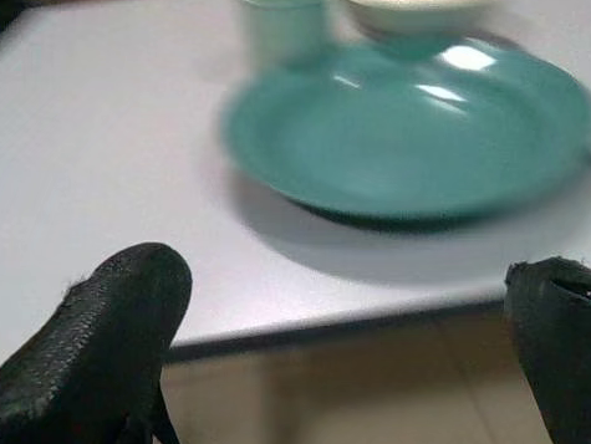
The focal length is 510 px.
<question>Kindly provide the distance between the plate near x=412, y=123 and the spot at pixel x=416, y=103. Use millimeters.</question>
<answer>24 millimeters</answer>
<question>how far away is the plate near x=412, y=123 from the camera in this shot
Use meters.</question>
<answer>0.370 meters</answer>
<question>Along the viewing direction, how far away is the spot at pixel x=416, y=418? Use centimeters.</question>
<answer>85.0 centimeters</answer>
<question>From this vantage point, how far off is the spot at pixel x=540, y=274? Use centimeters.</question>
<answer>8.7 centimeters</answer>
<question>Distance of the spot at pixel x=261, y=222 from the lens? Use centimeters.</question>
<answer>30.3 centimeters</answer>
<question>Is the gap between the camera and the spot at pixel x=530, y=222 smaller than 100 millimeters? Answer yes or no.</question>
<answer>No</answer>
